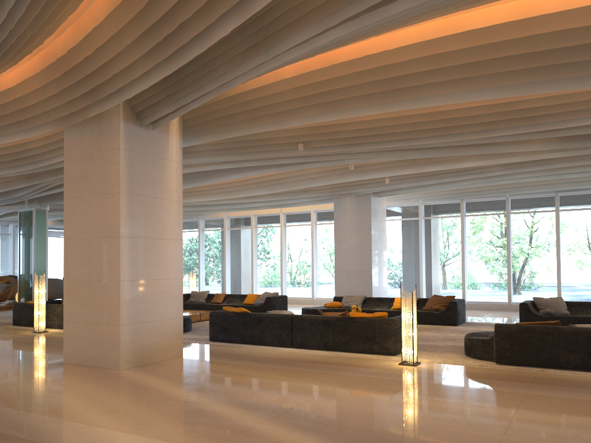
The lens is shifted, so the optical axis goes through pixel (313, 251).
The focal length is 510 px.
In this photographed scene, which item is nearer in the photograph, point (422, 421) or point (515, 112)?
point (422, 421)

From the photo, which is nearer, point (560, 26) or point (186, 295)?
point (560, 26)

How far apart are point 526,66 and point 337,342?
4865mm

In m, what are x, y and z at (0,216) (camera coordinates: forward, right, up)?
(21.41, -13.09, 1.44)

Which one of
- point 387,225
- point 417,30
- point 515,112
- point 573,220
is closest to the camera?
point 417,30

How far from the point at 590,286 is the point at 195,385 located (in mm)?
12777

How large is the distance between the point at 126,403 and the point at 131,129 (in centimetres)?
400

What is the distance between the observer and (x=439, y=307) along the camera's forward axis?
40.0 feet

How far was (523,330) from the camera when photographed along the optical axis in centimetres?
701

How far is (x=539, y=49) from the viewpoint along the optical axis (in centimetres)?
558

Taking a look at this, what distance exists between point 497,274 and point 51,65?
13545mm

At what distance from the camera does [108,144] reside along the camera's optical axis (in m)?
7.37

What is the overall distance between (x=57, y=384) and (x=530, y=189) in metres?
13.3

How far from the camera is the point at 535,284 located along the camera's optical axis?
611 inches

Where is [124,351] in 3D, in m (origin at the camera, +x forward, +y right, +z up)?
(7.23, -2.67, -1.42)

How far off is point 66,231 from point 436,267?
478 inches

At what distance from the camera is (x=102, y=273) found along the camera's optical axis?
24.2ft

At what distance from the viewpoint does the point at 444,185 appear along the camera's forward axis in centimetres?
1361

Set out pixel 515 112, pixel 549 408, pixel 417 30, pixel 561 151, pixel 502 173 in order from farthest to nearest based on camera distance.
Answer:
pixel 502 173, pixel 561 151, pixel 515 112, pixel 417 30, pixel 549 408

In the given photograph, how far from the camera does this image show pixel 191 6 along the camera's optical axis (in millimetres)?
4532

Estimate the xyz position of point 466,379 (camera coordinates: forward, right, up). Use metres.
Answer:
(6.37, 1.90, -1.60)

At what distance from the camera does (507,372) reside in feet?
22.0

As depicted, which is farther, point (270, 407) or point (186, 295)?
point (186, 295)
